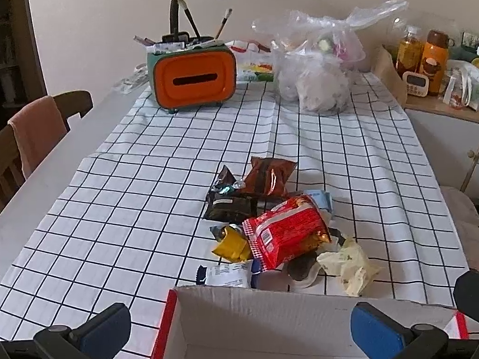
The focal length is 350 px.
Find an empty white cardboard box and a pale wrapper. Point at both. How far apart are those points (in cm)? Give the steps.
Empty white cardboard box: at (273, 323), depth ≈ 32.8 cm
Pale wrapper: at (351, 267), depth ≈ 41.0 cm
Difference across the image ≈ 11.1 cm
Depth difference = 41.0 - 32.8 = 8.2 cm
Total distance = √(difference across the image² + depth difference²) = √(11.1² + 8.2²) = 13.8 cm
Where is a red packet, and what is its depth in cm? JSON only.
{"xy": [287, 234], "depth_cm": 43.0}
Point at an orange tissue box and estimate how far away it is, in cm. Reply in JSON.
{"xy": [194, 80], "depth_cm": 72.5}
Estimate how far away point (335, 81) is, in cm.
72.0
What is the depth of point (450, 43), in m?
0.783
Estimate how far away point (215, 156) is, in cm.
64.5
